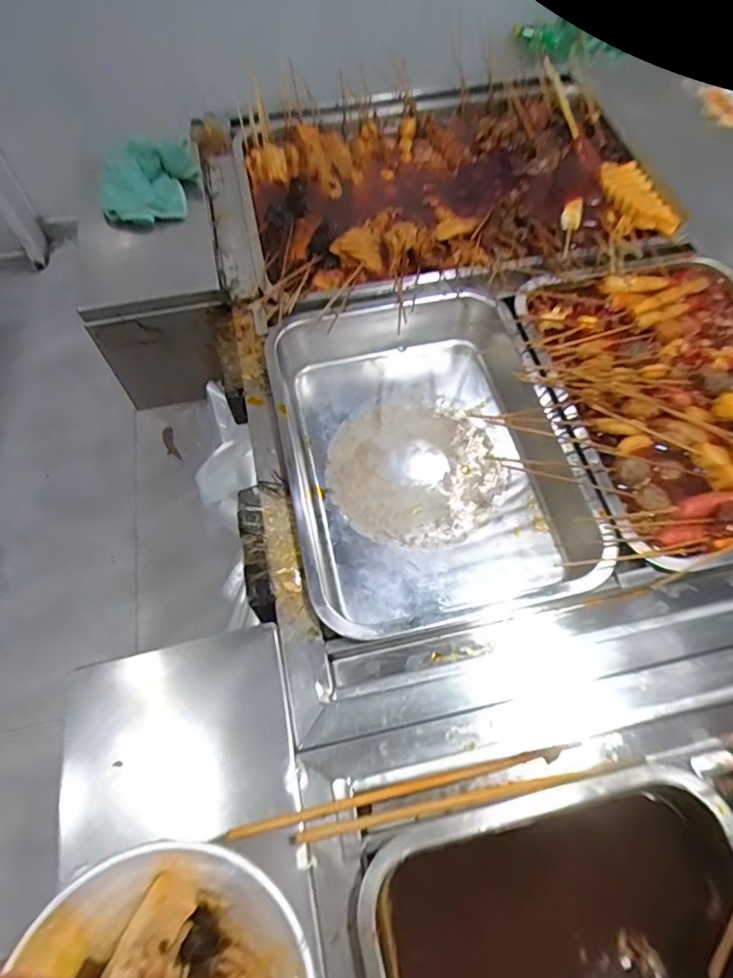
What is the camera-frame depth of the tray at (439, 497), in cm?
61.6
